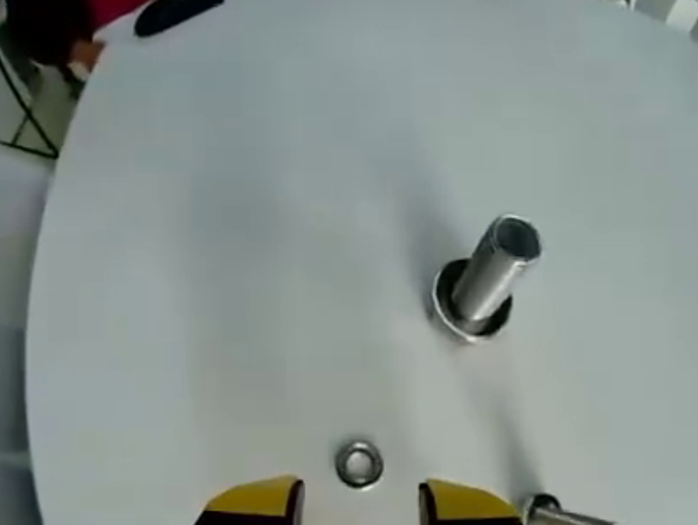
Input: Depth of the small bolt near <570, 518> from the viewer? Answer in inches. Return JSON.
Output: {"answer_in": 3.6}
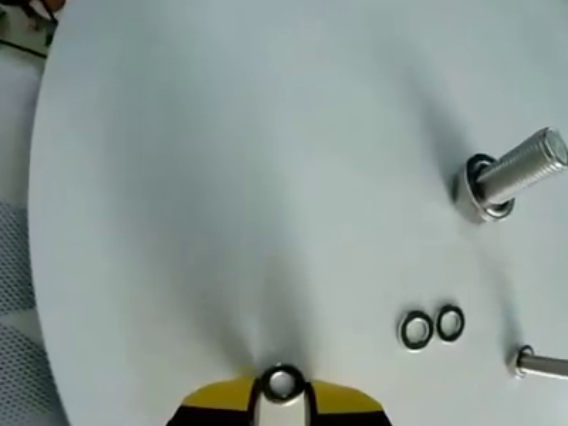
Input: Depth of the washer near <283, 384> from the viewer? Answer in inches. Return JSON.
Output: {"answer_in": 4.4}
